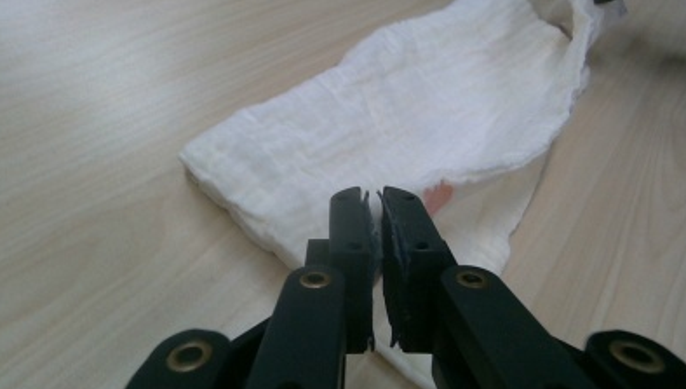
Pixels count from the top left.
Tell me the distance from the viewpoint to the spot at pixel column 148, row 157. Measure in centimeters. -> about 17.5 cm
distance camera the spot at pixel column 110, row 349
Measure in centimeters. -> about 12.5 cm
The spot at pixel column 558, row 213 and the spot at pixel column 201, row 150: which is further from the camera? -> the spot at pixel column 558, row 213
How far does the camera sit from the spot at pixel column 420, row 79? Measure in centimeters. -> about 22.4 cm
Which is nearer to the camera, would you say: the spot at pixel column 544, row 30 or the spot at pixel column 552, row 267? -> the spot at pixel column 552, row 267
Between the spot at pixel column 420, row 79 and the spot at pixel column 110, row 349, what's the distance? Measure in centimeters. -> about 20.0 cm
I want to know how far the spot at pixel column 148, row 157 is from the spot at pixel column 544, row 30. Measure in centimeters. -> about 27.7 cm
